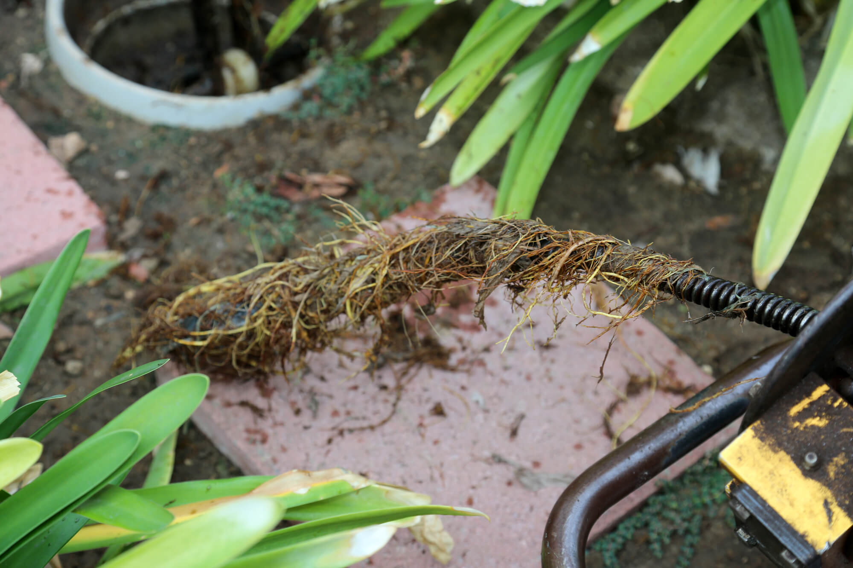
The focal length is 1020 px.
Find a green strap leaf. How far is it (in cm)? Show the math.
Pixel: (350, 525)
Edge pixels: (246, 554), (482, 513)
Size in the image = √((482 - 246)² + (554 - 513)²) = 240 px
Actual size ≈ 18.7 cm
Depth = focal length · actual size / size in the image = 1020 · 18.7 / 240 = 79.5 cm
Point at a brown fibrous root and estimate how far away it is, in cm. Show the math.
Pixel: (390, 278)
Edge pixels: (125, 347), (701, 270)
Size in the image = √((701 - 125)² + (347 - 270)²) = 581 px
Actual size ≈ 55.5 cm
Depth = focal length · actual size / size in the image = 1020 · 55.5 / 581 = 97.4 cm
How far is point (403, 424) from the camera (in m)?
1.09
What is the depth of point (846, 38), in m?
1.02
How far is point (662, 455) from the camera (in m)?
0.78
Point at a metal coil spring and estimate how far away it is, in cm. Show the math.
Pixel: (743, 301)
Edge pixels: (670, 281), (810, 320)
Size in the image = √((810 - 670)² + (320 - 281)²) = 145 px
Actual size ≈ 10.4 cm
Depth = focal length · actual size / size in the image = 1020 · 10.4 / 145 = 73.2 cm
